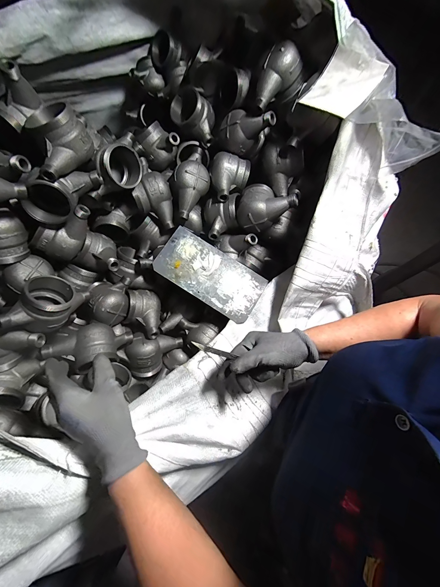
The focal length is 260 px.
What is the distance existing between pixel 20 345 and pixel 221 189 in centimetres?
48.7

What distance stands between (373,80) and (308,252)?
11.26 inches

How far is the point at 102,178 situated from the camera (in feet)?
1.562

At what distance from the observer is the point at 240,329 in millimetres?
562

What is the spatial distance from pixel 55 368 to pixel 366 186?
583mm

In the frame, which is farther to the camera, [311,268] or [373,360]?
[311,268]

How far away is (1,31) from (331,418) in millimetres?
881

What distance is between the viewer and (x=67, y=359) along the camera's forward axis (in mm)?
494

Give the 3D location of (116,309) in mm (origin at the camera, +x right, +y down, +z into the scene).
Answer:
(-223, 34, 555)

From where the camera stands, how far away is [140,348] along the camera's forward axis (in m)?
0.563

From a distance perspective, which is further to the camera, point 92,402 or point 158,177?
point 158,177

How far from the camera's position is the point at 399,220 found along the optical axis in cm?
98.1

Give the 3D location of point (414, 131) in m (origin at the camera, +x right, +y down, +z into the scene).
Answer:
(0.276, -0.231, 0.371)

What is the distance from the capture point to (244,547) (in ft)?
2.164

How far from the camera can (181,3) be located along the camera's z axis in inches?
23.35

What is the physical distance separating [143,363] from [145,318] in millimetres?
99

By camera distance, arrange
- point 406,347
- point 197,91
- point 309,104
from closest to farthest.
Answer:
point 406,347, point 309,104, point 197,91

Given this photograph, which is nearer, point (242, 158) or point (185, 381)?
point (185, 381)

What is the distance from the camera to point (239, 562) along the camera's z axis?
0.636m

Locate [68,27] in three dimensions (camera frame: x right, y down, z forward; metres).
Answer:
(-0.331, -0.578, 0.541)

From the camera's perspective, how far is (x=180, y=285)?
56.4 cm

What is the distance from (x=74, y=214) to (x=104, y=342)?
25.0 centimetres

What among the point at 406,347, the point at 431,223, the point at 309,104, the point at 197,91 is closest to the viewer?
the point at 406,347
